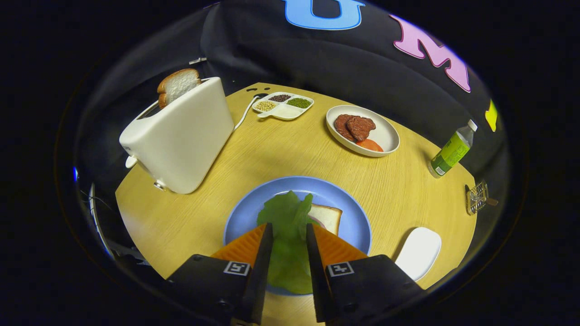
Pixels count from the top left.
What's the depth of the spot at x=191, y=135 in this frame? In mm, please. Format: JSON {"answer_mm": 190}
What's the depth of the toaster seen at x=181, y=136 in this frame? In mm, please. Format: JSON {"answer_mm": 166}
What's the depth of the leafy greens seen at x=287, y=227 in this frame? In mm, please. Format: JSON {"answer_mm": 151}
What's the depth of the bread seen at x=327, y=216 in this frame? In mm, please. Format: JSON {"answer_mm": 195}
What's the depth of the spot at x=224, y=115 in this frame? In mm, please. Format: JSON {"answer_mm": 275}
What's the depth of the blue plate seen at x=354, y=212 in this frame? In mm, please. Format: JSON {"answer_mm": 201}
